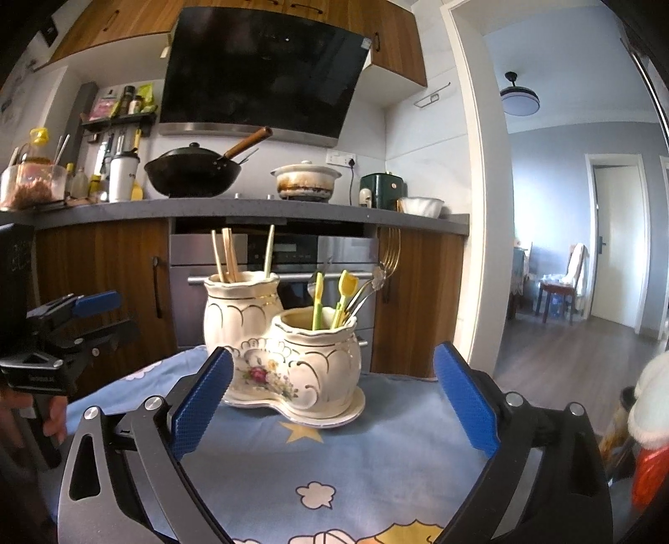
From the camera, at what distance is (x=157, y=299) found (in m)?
0.517

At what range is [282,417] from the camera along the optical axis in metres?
0.252

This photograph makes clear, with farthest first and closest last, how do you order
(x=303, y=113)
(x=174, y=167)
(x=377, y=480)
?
(x=303, y=113) > (x=174, y=167) > (x=377, y=480)

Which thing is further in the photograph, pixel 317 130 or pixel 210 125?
pixel 317 130

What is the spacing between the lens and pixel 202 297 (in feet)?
1.902

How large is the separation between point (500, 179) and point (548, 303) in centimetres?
204.7

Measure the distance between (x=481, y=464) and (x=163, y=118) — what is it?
55.39 inches

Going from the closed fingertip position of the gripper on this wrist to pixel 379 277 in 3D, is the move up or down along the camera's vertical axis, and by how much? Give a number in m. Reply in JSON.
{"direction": "up", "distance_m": 0.036}

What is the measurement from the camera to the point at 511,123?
2.465 metres

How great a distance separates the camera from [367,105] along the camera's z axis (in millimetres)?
1300

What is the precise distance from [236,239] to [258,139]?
0.271 metres

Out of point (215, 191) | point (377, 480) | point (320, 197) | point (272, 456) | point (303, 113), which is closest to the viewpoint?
point (377, 480)

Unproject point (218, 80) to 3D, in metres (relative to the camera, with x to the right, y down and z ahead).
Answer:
(-0.502, -0.847, 0.785)

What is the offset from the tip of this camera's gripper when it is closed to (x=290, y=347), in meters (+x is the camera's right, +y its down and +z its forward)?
(-0.041, 0.025, 0.092)

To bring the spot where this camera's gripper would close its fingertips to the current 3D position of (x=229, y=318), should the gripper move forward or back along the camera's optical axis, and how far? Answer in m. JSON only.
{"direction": "forward", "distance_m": 0.101}

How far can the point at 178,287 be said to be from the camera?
21.58 inches

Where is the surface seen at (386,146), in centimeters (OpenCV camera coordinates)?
(31.2, -78.2, 138.3)

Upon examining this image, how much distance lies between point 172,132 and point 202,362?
3.597 feet

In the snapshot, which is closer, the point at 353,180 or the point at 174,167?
the point at 174,167

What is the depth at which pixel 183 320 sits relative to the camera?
56.3cm

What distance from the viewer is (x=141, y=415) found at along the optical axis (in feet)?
0.189

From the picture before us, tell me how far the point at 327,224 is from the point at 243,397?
2.040ft

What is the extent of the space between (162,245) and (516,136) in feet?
13.227

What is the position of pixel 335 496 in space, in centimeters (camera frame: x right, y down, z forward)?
(0.1, 17.3, 14.9)

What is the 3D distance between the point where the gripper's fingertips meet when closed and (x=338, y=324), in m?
0.124

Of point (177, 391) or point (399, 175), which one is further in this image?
point (399, 175)

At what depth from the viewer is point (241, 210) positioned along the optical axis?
56.6 cm
